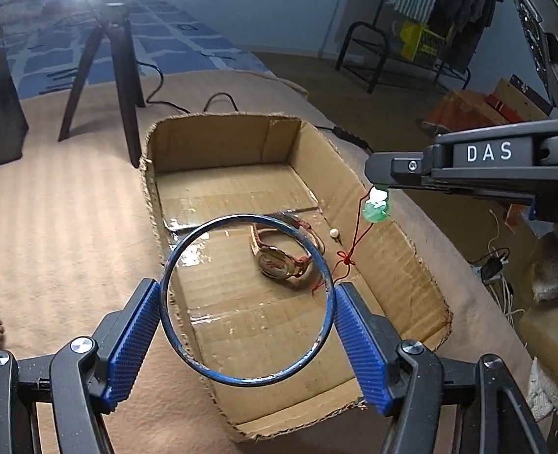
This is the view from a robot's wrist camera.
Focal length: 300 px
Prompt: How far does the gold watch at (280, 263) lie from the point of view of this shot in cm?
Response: 23.3 centimeters

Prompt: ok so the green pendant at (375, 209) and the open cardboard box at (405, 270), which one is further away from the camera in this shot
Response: The open cardboard box

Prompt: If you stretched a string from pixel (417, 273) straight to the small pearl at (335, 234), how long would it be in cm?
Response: 9.5 centimeters

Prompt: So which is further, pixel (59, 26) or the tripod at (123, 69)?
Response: Pixel (59, 26)

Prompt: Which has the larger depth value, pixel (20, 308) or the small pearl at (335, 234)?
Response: The small pearl at (335, 234)

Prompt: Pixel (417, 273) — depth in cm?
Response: 21.9 centimeters

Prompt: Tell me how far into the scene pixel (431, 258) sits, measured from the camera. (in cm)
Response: 32.5 centimeters

